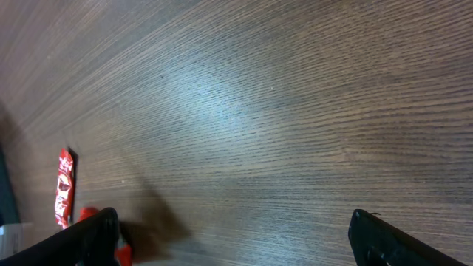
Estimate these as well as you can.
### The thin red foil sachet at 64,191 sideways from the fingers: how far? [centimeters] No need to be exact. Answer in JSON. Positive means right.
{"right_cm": -28}

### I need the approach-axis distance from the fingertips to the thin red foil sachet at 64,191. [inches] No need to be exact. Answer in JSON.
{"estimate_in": 9}

